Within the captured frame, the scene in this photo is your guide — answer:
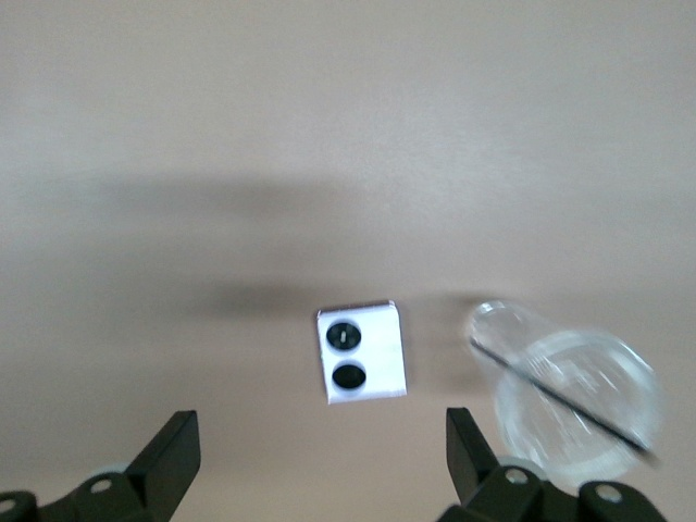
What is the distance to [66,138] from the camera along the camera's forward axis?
37.3cm

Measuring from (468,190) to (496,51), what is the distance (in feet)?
0.398

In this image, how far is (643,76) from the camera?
0.367 meters

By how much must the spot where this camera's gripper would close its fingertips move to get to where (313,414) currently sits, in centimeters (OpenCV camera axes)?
(-2.6, 9.4, 25.9)

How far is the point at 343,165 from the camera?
1.246 feet

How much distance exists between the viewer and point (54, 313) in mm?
401

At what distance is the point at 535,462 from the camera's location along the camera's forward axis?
272 mm

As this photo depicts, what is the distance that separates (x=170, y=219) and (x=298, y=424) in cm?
23.7

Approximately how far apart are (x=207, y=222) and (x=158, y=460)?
297mm

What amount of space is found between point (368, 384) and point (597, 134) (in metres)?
0.309

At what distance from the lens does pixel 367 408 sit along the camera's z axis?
1.388 ft

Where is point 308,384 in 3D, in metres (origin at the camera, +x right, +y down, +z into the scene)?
(-0.042, 0.121, 0.418)

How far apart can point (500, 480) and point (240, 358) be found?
34.3cm

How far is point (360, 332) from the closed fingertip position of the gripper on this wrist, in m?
0.229

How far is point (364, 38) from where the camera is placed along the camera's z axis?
361 mm

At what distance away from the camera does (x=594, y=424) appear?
24.8 cm

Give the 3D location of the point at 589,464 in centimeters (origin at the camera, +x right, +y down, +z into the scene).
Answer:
(15.5, 13.1, 27.0)

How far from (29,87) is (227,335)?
0.280 meters

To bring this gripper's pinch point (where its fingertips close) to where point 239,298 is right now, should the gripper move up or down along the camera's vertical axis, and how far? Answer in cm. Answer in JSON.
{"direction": "up", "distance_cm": 2.6}

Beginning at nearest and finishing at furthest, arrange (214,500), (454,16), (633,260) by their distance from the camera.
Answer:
(454,16) < (633,260) < (214,500)

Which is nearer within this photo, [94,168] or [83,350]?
[94,168]

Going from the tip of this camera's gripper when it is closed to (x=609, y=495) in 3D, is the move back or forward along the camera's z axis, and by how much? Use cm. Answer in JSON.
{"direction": "back", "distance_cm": 7.0}

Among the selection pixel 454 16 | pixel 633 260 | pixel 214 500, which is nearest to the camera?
pixel 454 16

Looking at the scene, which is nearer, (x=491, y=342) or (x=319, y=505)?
(x=491, y=342)

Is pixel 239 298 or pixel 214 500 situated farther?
pixel 214 500

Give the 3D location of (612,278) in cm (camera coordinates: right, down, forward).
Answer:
(25.1, 1.5, 40.0)

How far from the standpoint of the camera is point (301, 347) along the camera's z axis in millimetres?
411
